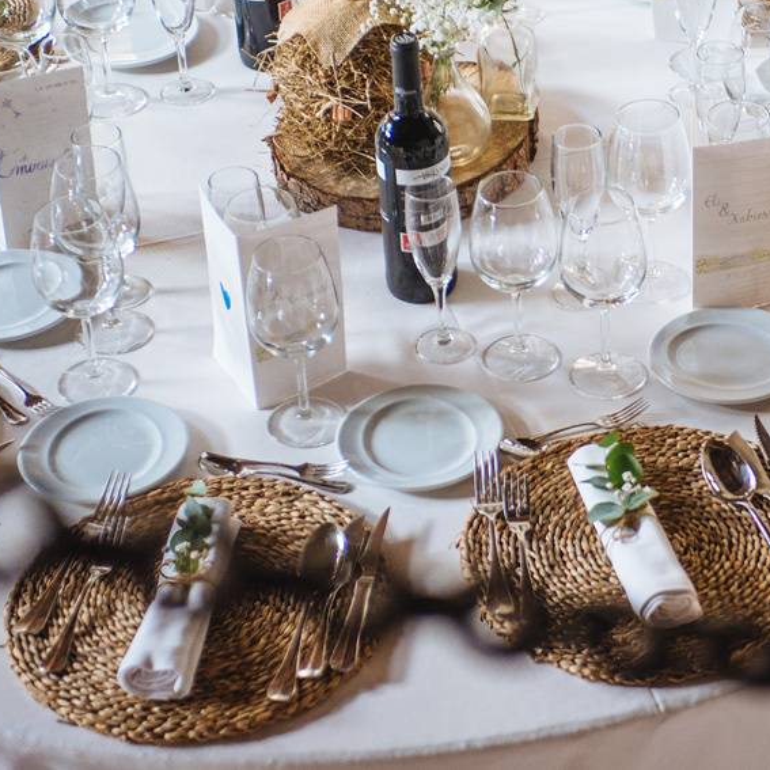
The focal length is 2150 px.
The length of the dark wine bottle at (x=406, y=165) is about 0.27 m.
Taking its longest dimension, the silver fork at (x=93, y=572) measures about 0.20 m.
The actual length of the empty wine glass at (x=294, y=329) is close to 0.20 m.
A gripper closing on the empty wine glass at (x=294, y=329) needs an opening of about 0.08 m.
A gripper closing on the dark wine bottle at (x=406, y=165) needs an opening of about 0.07 m.
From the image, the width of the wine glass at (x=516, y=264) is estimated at 0.08 m.
